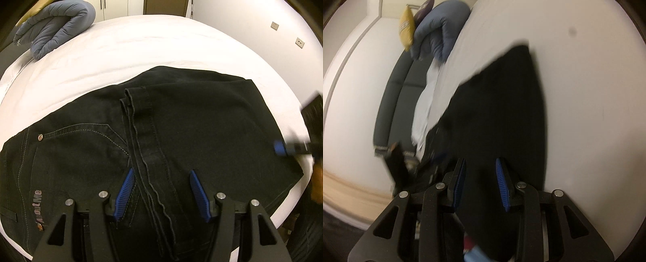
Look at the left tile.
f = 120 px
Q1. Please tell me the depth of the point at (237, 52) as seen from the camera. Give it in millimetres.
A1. 370 mm or so.

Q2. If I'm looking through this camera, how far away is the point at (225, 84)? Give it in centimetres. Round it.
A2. Somewhere near 17 cm.

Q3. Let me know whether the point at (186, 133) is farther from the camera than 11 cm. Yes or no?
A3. Yes

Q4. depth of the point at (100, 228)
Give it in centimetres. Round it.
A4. Looks like 4 cm.

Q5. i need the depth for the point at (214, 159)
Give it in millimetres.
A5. Somewhere near 128 mm.

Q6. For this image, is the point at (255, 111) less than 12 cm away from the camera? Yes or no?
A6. No

